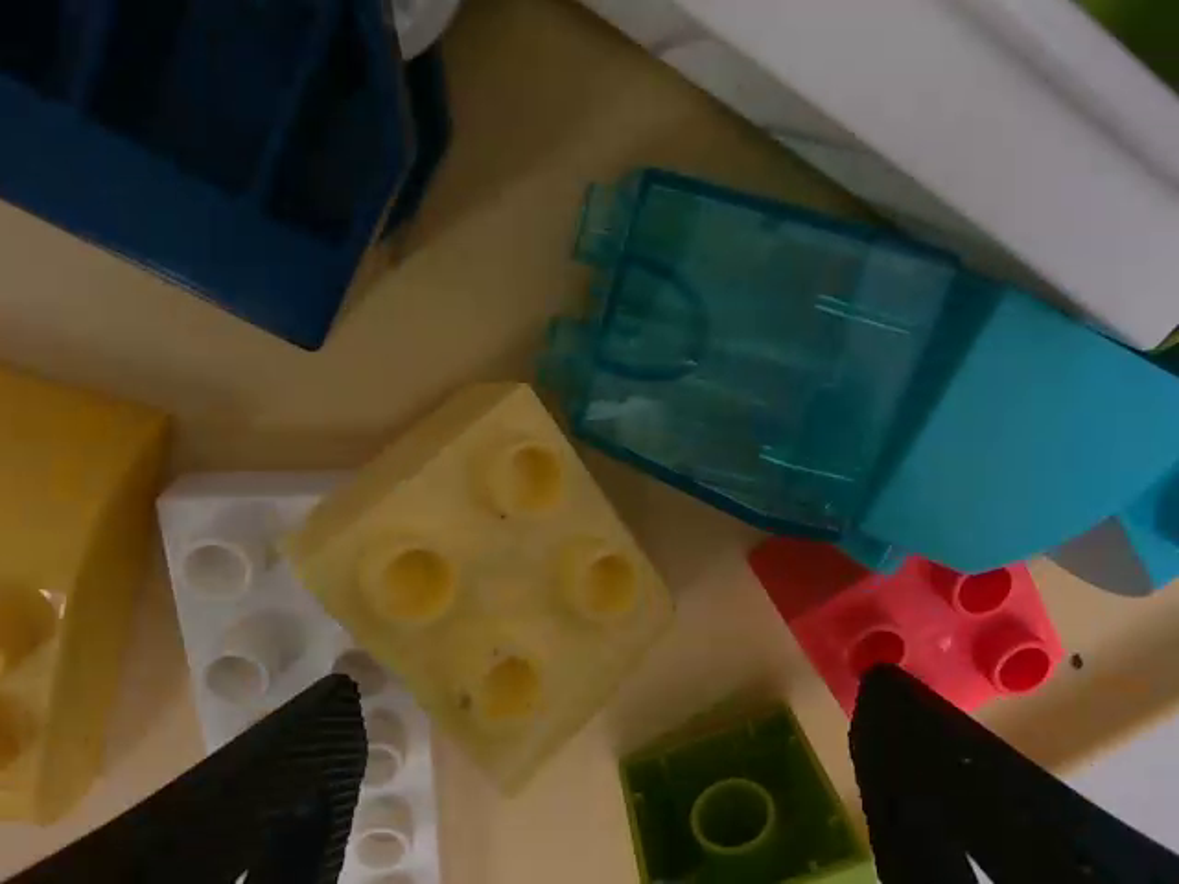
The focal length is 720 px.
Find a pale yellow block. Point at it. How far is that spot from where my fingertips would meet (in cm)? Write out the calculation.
Where the fingertips would meet: pixel (608, 709), depth: about 9.5 cm
Pale yellow block: pixel (483, 586), depth: about 8.7 cm
Ahead = object depth - fingertip depth = 8.7 - 9.5 = -0.8 cm
Right of the fingertips: about -1.5 cm
Down from the fingertips: about -1.8 cm
Distance = sqrt(ahead^2 + right^2 + down^2) = sqrt((-0.8)^2 + (-1.5)^2 + (-1.8)^2) = 2.5 cm
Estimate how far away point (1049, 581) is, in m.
0.123
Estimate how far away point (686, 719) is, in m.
0.125
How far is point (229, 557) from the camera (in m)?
0.096
